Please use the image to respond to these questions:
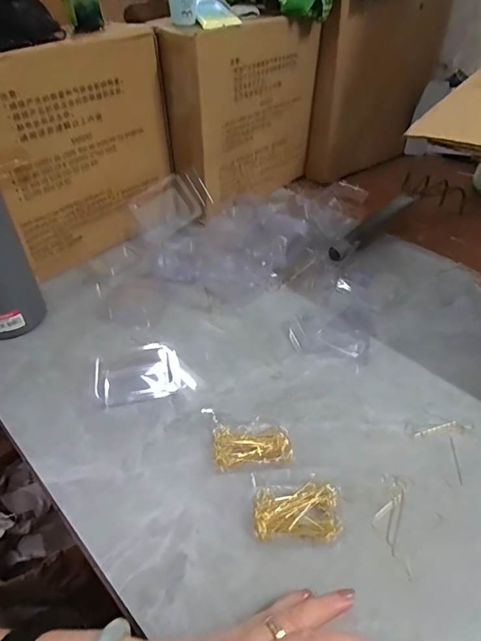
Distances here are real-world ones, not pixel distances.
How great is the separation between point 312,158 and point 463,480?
2.155ft

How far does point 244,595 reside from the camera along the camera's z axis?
32.3cm

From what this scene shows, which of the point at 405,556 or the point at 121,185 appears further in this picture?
the point at 121,185

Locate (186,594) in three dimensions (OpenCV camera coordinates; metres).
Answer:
(-0.040, 0.206, 0.324)

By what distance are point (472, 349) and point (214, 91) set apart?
18.93 inches

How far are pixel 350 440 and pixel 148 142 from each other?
0.504 m

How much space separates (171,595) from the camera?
0.323m

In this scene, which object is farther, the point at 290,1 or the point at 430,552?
the point at 290,1

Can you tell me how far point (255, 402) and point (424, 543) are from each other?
195mm

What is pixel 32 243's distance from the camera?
0.584 metres

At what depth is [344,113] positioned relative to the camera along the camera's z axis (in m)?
0.813

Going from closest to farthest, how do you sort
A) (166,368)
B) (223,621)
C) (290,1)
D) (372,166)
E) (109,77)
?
(223,621) → (166,368) → (109,77) → (290,1) → (372,166)

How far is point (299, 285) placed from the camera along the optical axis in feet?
1.981

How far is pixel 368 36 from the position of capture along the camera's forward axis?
0.743 metres

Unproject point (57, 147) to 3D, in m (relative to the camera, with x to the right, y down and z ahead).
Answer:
(-0.234, -0.220, 0.551)

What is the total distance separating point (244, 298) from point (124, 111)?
308mm

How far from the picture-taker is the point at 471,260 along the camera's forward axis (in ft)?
2.350

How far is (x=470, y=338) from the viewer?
524 millimetres

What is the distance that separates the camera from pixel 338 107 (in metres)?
0.796

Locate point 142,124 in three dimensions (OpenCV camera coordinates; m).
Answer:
(-0.142, -0.284, 0.625)

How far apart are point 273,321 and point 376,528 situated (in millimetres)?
272

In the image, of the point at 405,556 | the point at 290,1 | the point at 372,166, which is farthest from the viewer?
the point at 372,166
